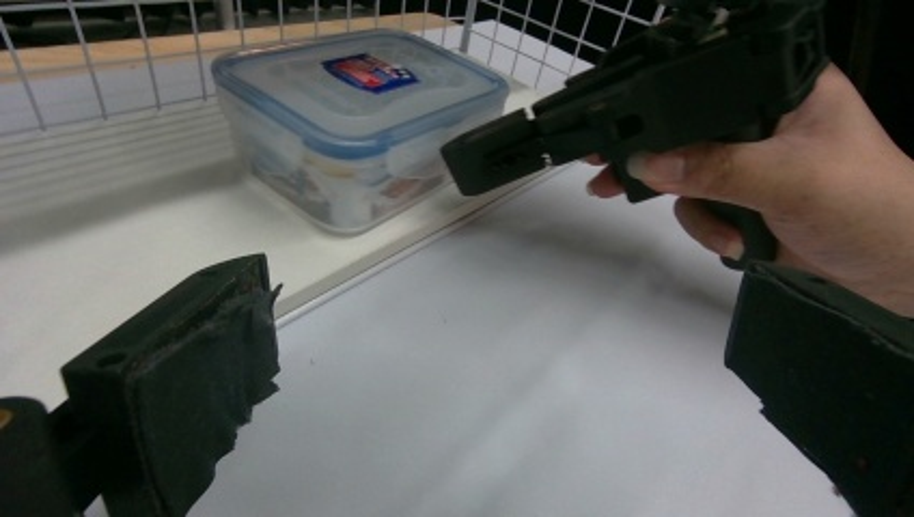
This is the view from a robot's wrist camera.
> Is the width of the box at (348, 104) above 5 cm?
yes
